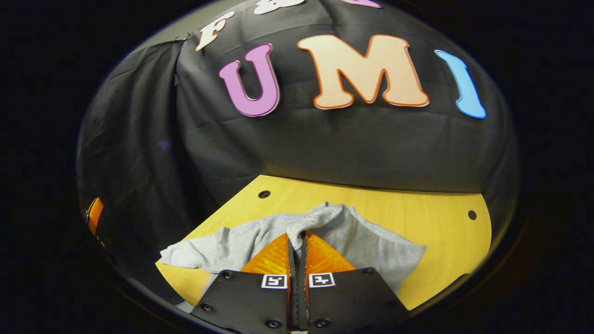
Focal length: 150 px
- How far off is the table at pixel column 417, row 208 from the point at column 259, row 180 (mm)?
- approximately 721 mm
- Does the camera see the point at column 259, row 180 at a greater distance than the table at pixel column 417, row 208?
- yes
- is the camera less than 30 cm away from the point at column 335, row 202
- no
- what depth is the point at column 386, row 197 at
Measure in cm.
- approximately 45.2 cm
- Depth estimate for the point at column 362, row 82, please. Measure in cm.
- approximately 34.3 cm
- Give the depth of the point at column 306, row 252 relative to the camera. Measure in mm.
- approximately 100 mm
